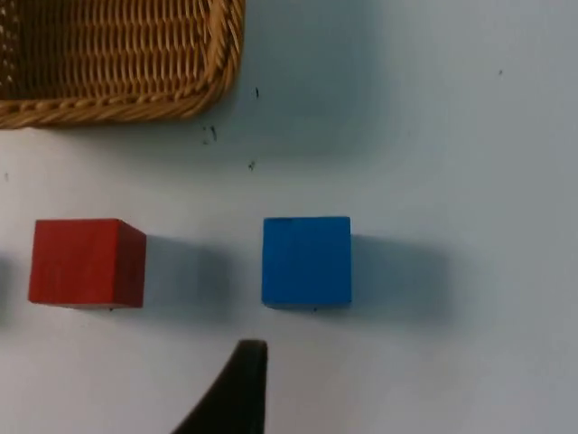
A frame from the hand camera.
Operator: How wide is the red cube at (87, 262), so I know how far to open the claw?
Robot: 2.6 inches
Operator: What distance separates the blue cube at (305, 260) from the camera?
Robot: 11.9 inches
